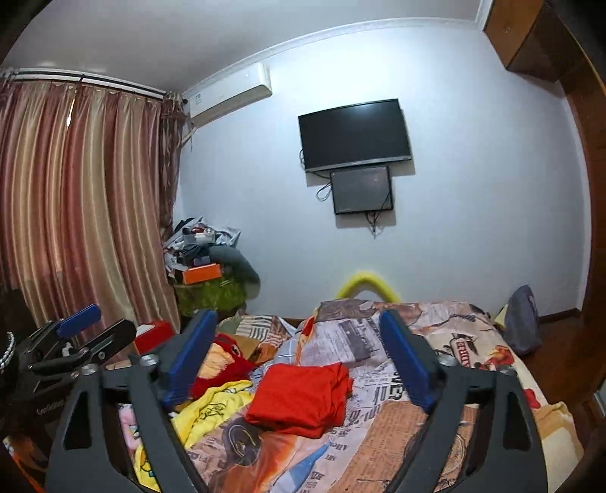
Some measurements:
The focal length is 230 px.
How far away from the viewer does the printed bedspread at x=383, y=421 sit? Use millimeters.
377 mm
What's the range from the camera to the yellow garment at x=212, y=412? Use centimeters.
43.8 cm
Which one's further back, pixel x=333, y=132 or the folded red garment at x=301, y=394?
pixel x=333, y=132
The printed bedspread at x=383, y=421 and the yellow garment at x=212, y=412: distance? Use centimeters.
39.3 cm
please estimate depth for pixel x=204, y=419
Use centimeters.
41.1 cm
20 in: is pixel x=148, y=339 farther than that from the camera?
yes
